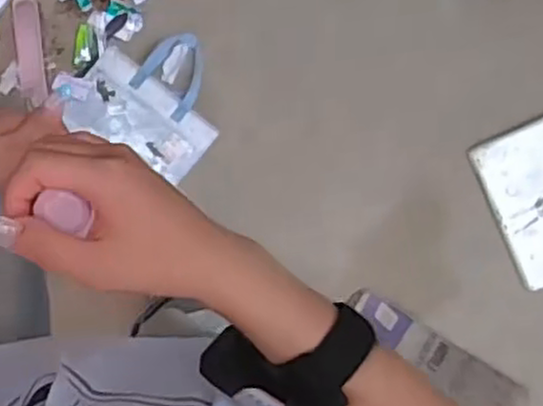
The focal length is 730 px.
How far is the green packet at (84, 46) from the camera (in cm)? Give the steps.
Opposite edges: (87, 21), (84, 70)
True size: about 8.9 cm
Size in pixels = sqrt((87 - 84)^2 + (70 - 21)^2) = 49 px
Distance from the camera = focal length * true size / size in pixels = 730 * 8.9 / 49 = 132.6 cm
